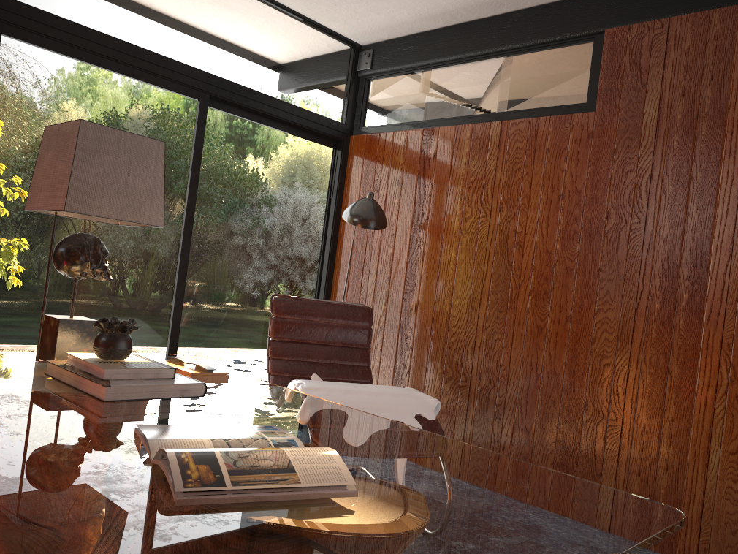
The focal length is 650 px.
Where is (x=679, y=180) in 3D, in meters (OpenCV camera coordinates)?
(1.37, -0.43, 2.86)

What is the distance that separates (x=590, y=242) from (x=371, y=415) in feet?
5.87

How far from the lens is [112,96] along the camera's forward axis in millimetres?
3161

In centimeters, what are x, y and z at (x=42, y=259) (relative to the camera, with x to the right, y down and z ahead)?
(-150, -8, 299)

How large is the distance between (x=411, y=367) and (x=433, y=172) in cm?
115

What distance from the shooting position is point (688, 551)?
270 centimetres

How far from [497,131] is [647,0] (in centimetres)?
93

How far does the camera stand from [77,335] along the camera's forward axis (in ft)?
6.55

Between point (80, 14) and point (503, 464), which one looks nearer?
point (503, 464)

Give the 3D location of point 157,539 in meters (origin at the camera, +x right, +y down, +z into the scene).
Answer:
(-0.27, 0.33, 0.82)

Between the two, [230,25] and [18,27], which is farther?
[230,25]

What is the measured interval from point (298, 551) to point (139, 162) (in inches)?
59.5

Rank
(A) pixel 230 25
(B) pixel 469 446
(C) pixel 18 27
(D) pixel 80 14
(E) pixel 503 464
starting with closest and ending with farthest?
(E) pixel 503 464 < (B) pixel 469 446 < (C) pixel 18 27 < (D) pixel 80 14 < (A) pixel 230 25

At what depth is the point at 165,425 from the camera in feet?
4.39

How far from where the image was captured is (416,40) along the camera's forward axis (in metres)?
4.00

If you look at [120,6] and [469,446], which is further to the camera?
[120,6]

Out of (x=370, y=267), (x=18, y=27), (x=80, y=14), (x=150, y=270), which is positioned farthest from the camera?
(x=370, y=267)

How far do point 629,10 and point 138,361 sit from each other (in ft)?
8.97

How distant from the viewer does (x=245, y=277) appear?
387 cm

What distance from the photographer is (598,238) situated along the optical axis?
3090 millimetres

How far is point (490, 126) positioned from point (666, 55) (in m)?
0.94

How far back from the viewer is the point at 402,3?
11.9 ft

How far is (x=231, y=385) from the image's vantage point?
198 cm
